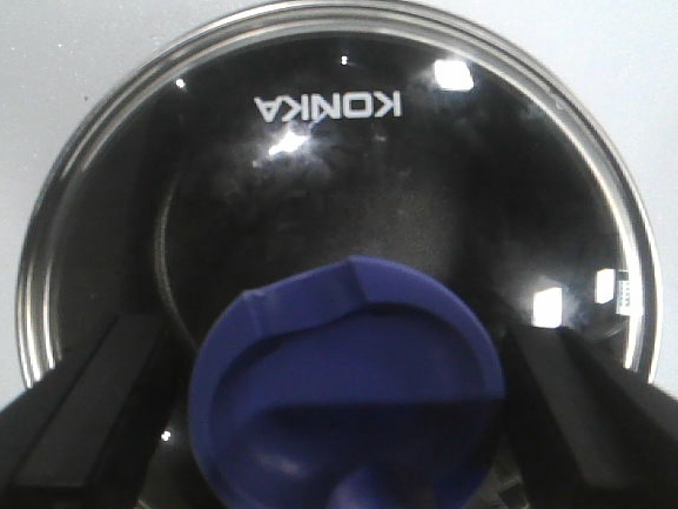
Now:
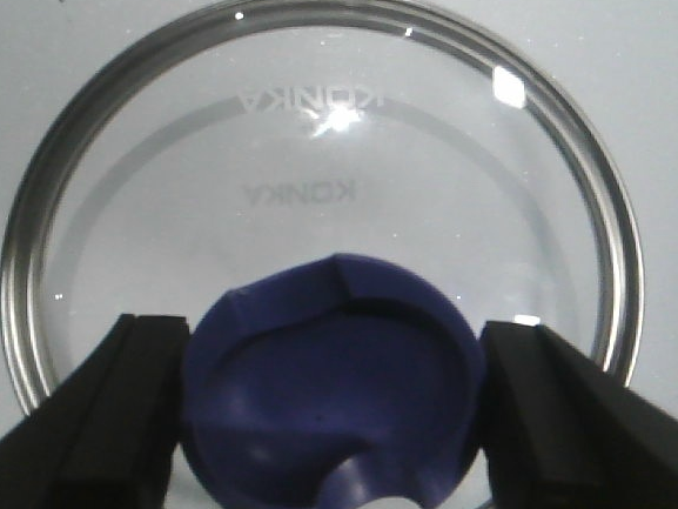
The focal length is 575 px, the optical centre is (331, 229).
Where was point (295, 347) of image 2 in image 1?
moved
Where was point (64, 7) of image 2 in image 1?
out of view
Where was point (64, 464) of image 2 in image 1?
on the gripper
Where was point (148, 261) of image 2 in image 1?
out of view
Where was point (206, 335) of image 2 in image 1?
on the gripper
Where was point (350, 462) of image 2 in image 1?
moved
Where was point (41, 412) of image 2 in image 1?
on the gripper
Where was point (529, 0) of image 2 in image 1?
out of view
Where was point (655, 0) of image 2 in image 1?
out of view
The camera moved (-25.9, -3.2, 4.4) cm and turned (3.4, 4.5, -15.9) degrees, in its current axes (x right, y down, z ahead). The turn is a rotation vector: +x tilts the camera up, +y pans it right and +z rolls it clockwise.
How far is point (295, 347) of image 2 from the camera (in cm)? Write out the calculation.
Match in image 1: it moved, so can't triangulate
Depth by eye ≈ 9.8 cm
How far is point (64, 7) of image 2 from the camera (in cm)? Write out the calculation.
Match in image 1: out of view, so can't triangulate
Depth by eye ≈ 16.9 cm
